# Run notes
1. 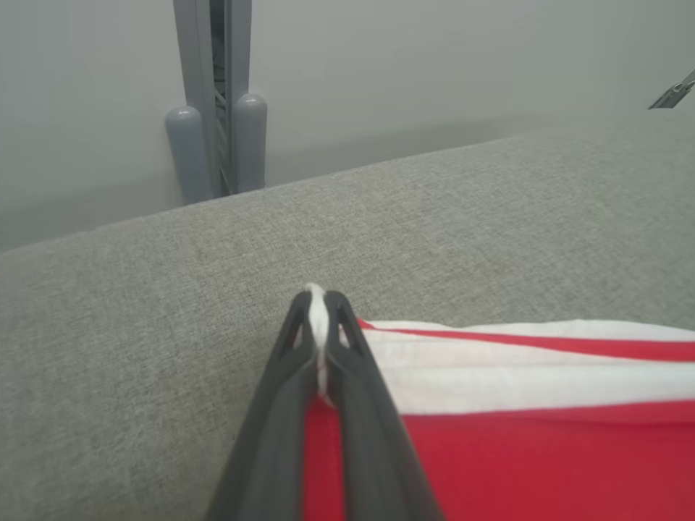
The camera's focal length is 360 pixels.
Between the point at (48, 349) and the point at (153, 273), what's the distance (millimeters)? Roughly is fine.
42 mm
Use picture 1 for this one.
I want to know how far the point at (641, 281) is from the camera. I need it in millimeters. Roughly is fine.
201 mm
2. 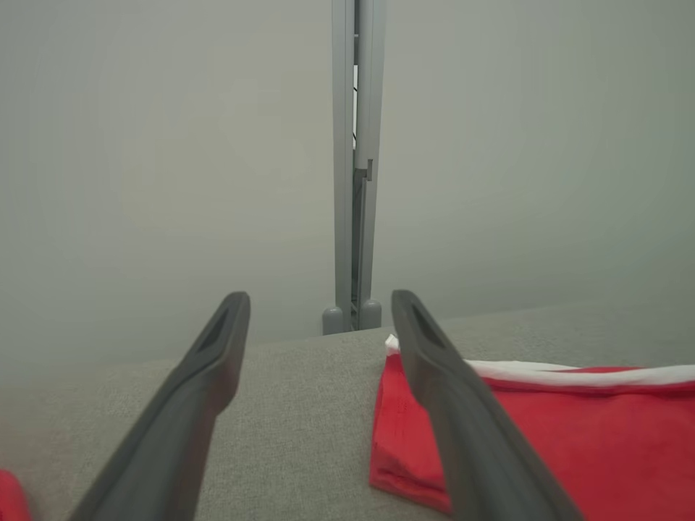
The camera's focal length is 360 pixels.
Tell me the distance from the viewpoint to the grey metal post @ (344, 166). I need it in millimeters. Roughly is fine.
567 mm
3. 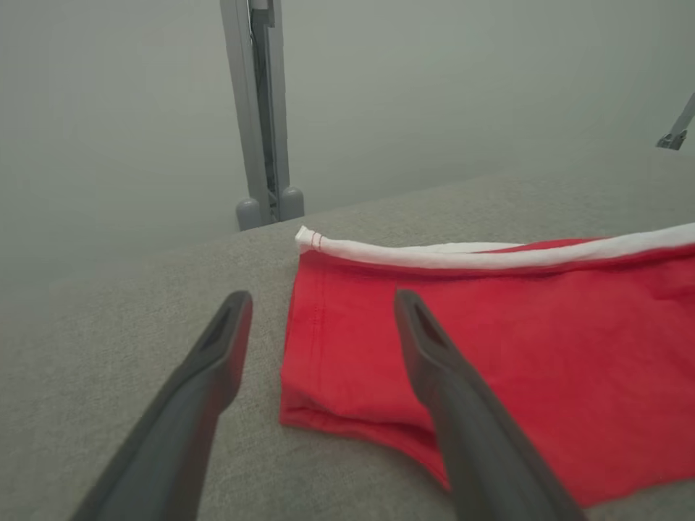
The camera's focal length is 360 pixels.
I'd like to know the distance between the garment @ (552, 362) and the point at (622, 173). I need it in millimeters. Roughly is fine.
368 mm
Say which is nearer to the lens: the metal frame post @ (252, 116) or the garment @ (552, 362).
The garment
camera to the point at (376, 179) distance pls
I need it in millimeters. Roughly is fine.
651 mm
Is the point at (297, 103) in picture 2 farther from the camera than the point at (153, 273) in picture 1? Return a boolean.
True
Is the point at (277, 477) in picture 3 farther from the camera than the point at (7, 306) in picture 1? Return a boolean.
True
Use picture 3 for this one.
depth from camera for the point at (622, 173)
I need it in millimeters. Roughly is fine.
419 mm
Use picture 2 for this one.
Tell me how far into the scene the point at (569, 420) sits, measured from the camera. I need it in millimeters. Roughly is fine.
228 mm
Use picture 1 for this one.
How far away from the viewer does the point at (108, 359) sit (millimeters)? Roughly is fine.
109 mm
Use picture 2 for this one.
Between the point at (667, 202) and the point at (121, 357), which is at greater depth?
The point at (667, 202)
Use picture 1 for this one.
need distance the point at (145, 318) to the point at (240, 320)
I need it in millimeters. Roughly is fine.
33 mm
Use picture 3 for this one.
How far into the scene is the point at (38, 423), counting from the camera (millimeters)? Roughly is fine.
155 mm
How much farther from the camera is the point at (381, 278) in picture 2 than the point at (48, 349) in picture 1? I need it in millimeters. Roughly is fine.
560 mm
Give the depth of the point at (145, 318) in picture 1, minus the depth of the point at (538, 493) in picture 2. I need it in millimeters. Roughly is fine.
68 mm
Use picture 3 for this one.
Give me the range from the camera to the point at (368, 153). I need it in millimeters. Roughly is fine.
613 mm
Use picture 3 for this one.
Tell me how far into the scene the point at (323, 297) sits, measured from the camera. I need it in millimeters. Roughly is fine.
215 mm
